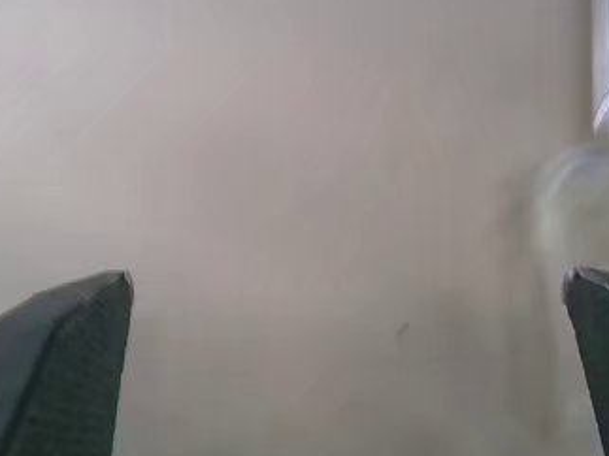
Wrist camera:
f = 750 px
Question: What's the depth to the point at 372,236 (centimetres)?
Answer: 13.1 cm

Question: What's the depth to the point at 95,366 (centimetres)?
Answer: 8.3 cm

Question: What's the depth to the point at 261,319 (centimetres)?
Answer: 12.1 cm

Question: What's the depth to the point at 51,172 (centimetres)?
Answer: 14.7 cm

Question: What's the depth to the point at 393,193 (centimetres)?
Answer: 13.6 cm

Question: What's the depth to the point at 445,89 (centimetres)?
Answer: 15.1 cm

